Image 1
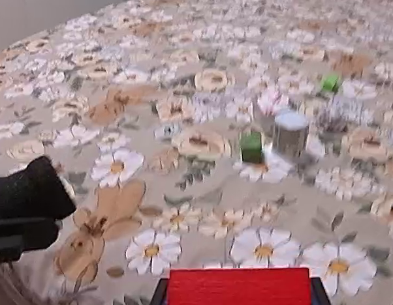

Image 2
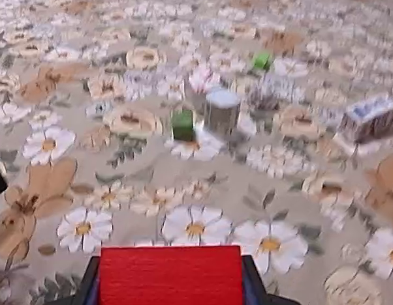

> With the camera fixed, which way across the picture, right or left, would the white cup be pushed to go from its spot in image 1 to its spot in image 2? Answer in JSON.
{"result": "left"}
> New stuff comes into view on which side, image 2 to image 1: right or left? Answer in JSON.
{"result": "left"}
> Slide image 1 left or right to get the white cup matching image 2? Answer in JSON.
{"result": "left"}
